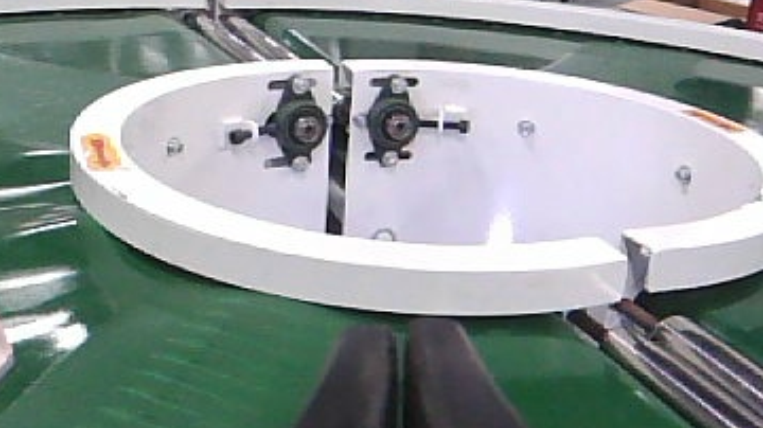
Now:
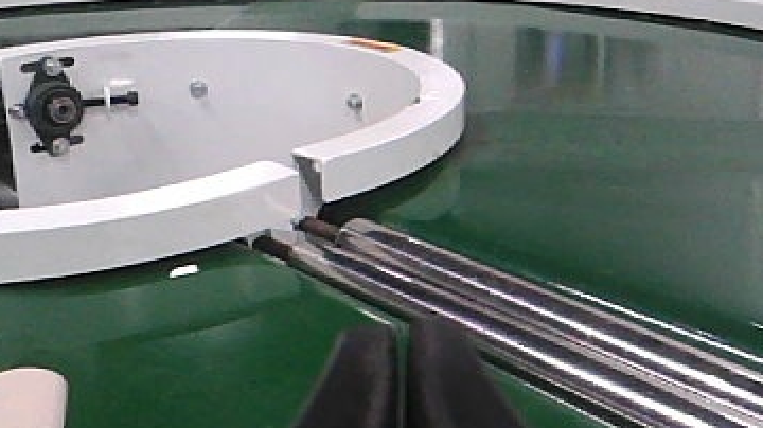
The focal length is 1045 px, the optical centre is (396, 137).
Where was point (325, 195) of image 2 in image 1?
[649, 285]
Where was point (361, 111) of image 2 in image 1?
[688, 185]
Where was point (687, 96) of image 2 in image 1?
out of view
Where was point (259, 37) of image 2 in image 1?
[597, 89]
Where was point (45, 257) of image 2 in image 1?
[380, 291]
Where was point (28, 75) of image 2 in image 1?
[376, 88]
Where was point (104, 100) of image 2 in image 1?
[438, 123]
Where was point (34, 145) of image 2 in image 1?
[368, 153]
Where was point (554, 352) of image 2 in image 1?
out of view
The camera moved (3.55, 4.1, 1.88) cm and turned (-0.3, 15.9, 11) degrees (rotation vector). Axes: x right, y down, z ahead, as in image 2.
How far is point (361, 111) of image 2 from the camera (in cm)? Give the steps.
In image 1: (688, 185)
Lens distortion: small
With the camera's turn undone = (688, 185) rotated by (0.3, -15.9, -11) degrees = (396, 151)
Shift in y = 151 - 111 = 40 px
Pixels from centre = 151 - 137 = 14 px
Depth = (focal length * move down - pixels from centre * move ahead) / shift = (1045 * 4.1 - 14 * 1.88) / 40 = (4284.5 - 26.32) / 40 = 4258.18 / 40 = 106.5 cm
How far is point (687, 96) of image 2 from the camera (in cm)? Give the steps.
In image 1: out of view, so can't triangulate
Depth by eye ~ 102.3 cm
